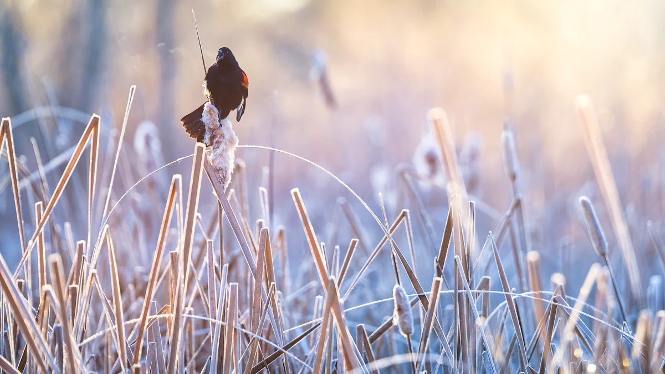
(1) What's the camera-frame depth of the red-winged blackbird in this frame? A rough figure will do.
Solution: About 101 cm
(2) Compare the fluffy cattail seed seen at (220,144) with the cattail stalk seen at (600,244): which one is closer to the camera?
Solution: The fluffy cattail seed
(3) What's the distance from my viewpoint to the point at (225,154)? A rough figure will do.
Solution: About 101 cm
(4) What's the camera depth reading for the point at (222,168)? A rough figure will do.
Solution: About 101 cm
